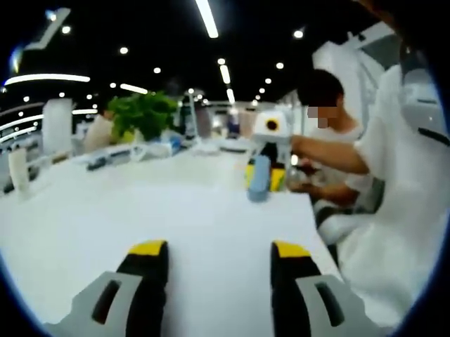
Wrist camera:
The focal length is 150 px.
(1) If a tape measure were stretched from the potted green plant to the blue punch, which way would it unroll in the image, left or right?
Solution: right
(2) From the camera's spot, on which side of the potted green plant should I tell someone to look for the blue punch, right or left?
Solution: right
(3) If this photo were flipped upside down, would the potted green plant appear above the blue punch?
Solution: no
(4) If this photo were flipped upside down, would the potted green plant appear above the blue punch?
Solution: no
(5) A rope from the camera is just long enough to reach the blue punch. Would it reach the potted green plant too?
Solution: no
